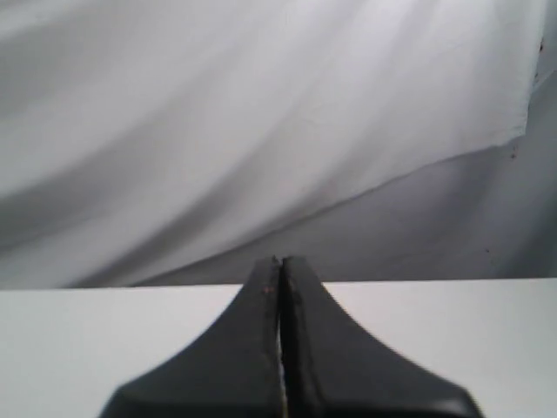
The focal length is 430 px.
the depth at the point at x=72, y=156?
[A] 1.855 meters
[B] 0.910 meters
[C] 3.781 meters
B
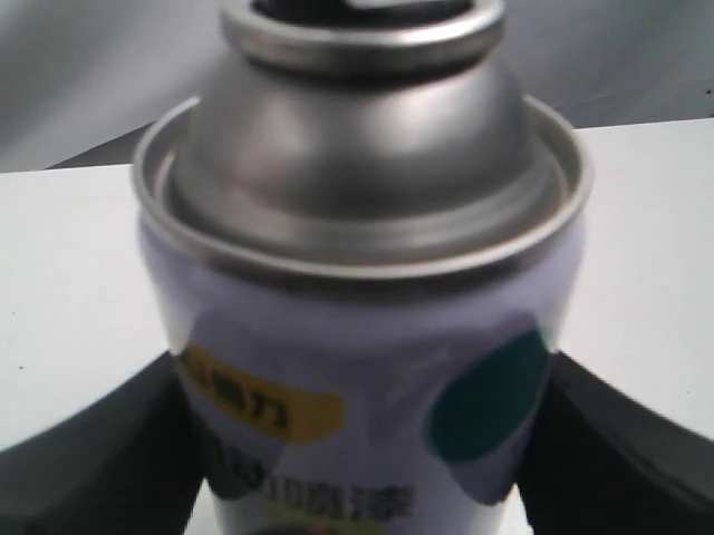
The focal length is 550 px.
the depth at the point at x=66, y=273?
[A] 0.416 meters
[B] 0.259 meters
B
